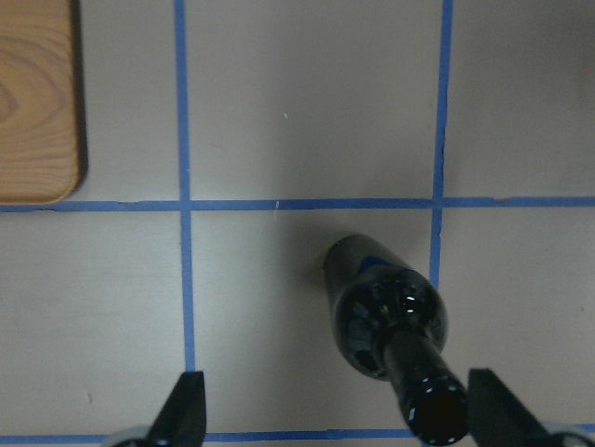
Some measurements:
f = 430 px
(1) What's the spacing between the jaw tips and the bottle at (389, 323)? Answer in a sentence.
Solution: Distance from the claw tips to the bottle at (389, 323) is estimated at 4.4 in.
